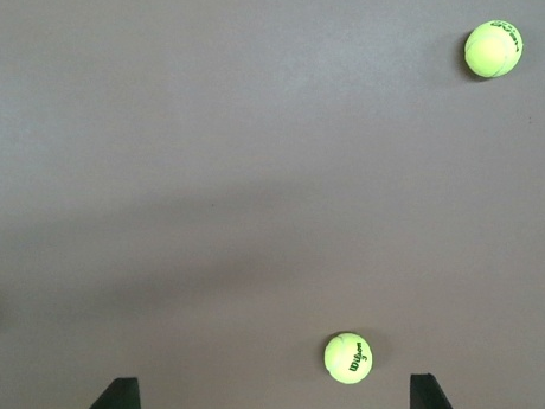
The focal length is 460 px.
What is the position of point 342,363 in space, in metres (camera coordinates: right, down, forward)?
(0.098, 0.221, 0.628)

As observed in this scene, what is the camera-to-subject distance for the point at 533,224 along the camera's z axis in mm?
627

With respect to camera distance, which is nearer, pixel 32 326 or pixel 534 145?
pixel 534 145

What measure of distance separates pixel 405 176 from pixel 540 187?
0.636ft

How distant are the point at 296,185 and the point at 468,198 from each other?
0.792 ft

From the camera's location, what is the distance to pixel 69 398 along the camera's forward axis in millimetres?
710

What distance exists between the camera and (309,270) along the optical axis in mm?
654

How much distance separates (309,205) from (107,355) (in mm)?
376

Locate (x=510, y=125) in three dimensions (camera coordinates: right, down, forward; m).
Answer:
(0.323, -0.108, 0.602)

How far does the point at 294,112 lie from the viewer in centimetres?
61.1

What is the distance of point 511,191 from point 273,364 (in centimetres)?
42.8

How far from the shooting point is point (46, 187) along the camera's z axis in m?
0.645

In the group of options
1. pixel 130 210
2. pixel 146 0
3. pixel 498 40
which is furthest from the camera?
pixel 130 210

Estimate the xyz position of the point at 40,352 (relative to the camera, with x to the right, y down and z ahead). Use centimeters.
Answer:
(-34.2, 22.0, 69.6)

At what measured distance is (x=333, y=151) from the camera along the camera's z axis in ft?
2.031

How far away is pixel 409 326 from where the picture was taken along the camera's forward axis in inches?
26.18

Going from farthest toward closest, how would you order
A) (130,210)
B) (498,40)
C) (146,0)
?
(130,210) → (146,0) → (498,40)

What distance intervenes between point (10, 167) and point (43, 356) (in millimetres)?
281

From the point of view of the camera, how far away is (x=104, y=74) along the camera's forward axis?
2.007 feet

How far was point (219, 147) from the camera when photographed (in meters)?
0.624

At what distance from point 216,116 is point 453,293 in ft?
1.379

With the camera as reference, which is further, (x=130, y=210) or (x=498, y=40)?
(x=130, y=210)
